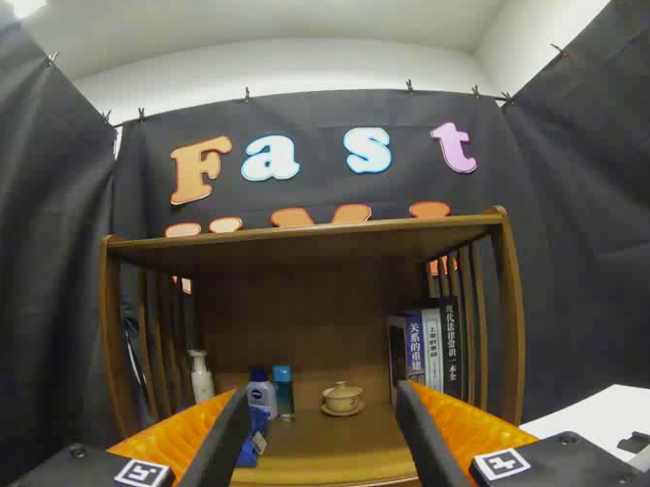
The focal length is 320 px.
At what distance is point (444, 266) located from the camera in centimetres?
63.7

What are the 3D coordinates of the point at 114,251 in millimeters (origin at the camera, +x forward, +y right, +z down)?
(391, -303, 8)

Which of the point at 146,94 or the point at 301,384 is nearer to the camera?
the point at 301,384

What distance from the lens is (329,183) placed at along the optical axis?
48.61 inches

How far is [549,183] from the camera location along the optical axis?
48.02 inches

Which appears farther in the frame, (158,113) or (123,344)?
(158,113)

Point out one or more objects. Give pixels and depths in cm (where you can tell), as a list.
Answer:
- white desk [614, 413]
- small lidded cup [343, 399]: 58.1 cm

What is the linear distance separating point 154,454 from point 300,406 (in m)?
0.690

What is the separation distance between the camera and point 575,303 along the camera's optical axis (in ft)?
3.375

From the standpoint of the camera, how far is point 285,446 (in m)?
0.449

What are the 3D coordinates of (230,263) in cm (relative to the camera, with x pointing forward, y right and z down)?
(54.7, -16.5, 3.8)

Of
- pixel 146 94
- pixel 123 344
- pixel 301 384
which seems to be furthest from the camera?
pixel 146 94

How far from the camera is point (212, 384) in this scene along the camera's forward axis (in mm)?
592

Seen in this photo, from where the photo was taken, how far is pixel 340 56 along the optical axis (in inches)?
84.48

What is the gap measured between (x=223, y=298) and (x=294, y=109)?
1.091 meters

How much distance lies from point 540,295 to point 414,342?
93.5 centimetres

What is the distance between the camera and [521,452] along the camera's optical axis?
6.0 centimetres

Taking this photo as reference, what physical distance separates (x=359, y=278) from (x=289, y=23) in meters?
2.672
